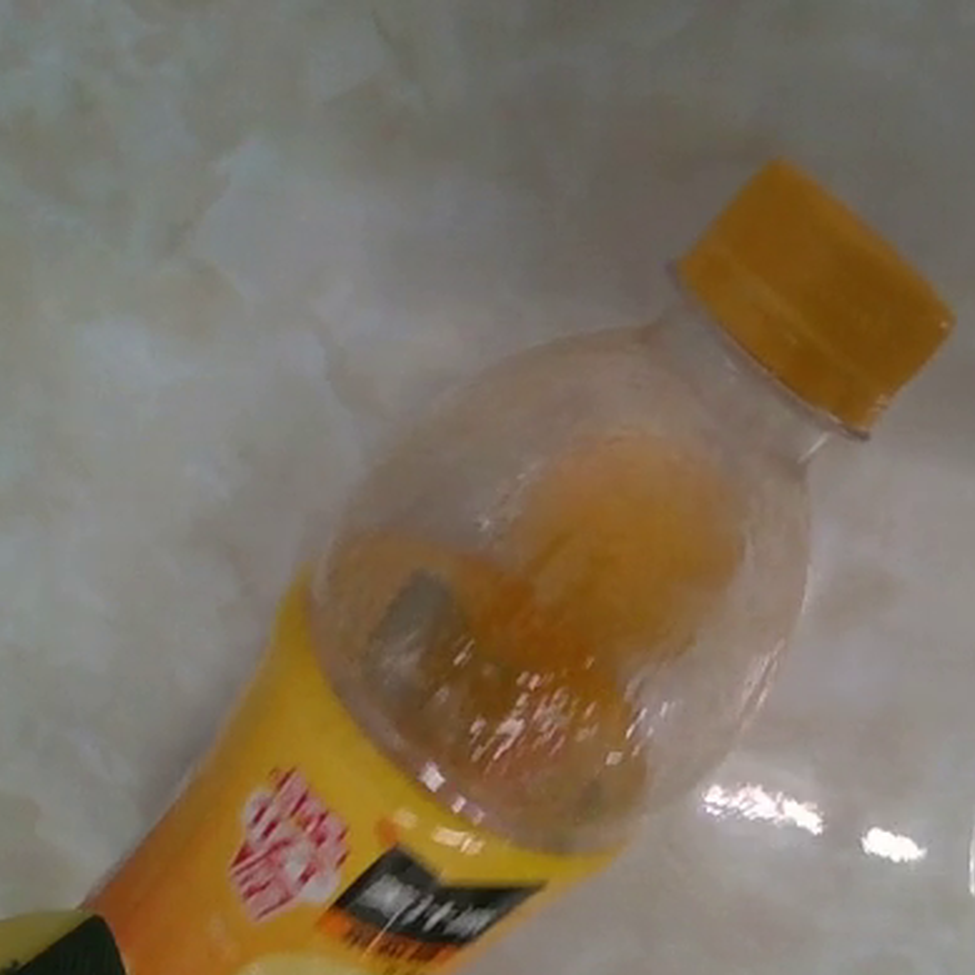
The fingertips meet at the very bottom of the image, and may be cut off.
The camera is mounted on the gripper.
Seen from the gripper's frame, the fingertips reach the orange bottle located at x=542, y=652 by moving 0.01 m left, 0.01 m up and 0.04 m forward.
